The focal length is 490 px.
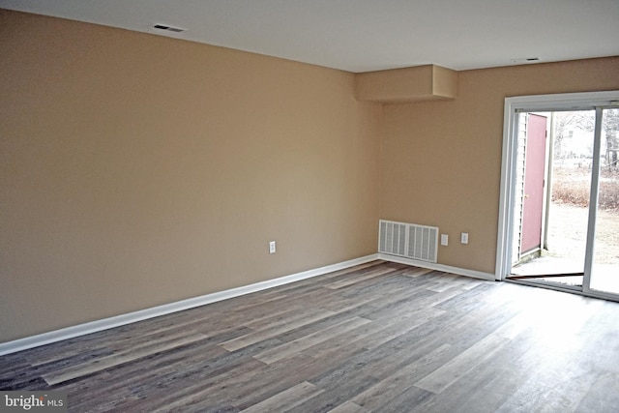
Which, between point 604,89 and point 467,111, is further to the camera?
point 467,111

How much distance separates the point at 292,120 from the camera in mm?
5230

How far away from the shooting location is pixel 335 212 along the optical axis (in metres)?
5.87

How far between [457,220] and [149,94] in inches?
145

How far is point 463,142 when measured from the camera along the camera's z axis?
562 cm

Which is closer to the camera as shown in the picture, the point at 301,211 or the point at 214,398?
the point at 214,398

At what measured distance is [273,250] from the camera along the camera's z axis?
5176mm

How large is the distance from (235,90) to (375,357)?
2.73 meters

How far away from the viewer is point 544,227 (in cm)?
558

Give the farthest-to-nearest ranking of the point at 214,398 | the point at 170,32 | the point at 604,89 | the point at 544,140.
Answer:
the point at 544,140
the point at 604,89
the point at 170,32
the point at 214,398

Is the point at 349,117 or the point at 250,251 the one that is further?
the point at 349,117

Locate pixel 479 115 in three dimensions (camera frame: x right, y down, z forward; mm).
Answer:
(1904, -1020, 5480)

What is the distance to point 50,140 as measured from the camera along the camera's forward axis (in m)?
3.53

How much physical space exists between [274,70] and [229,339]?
2.70m

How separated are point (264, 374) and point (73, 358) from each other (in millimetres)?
1356

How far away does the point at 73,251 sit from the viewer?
3.70 metres

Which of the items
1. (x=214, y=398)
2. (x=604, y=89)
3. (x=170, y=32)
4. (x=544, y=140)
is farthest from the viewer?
(x=544, y=140)

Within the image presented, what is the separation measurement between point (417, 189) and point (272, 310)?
2618 mm

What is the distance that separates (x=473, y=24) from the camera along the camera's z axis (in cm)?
346

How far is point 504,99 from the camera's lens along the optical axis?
527cm

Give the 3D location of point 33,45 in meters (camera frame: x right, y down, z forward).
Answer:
(-1.93, -1.12, 3.41)

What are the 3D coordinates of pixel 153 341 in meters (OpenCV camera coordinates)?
(-1.18, 1.03, 3.70)

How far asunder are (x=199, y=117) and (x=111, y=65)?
2.82ft
